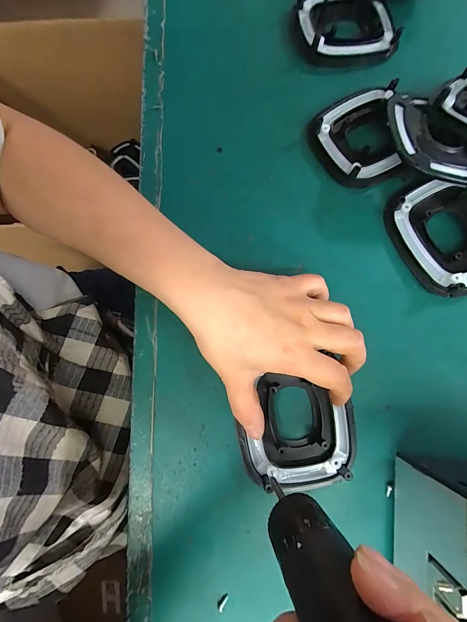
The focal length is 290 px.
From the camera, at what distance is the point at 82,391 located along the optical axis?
34.0cm

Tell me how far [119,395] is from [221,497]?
7.23 inches

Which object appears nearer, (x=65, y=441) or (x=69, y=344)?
(x=65, y=441)

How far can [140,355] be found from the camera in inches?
9.85

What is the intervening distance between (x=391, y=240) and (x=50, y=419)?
35.3cm

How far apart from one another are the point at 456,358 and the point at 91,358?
377 millimetres

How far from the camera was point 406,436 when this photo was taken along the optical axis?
0.24m

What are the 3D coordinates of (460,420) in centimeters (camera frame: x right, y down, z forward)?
(18.9, 9.0, 24.2)

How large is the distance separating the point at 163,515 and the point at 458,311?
0.996ft

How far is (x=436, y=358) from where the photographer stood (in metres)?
0.26

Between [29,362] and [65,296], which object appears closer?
[29,362]

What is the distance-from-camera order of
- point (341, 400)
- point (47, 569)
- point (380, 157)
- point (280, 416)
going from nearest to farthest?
point (341, 400)
point (280, 416)
point (380, 157)
point (47, 569)

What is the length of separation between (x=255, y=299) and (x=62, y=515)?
323 millimetres

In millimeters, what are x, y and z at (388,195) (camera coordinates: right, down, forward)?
(150, -112, 272)

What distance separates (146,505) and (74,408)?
5.97 inches

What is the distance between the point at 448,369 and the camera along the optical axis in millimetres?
253

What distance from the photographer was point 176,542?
9.27 inches

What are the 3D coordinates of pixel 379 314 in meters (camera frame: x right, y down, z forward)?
(0.134, 0.002, 0.264)

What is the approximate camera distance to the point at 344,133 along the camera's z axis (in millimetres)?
278

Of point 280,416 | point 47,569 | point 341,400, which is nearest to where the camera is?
point 341,400

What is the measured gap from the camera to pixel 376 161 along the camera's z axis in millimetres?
272

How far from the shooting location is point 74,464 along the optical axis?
0.981 ft

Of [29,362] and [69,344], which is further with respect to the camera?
[69,344]
